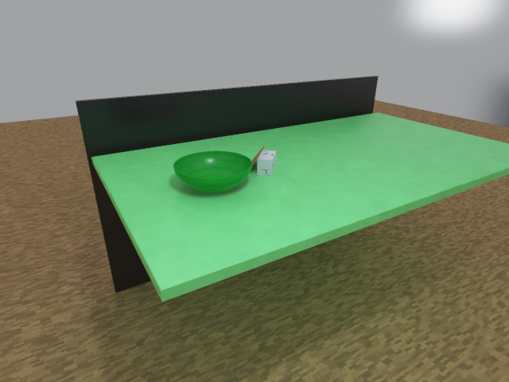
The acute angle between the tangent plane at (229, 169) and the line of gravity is 48°.
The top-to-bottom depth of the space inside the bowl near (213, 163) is 7 cm.
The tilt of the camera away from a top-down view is 65°.
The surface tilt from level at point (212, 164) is 48°.
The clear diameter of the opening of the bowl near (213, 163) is 22 cm.
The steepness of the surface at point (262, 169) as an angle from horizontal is 90°.
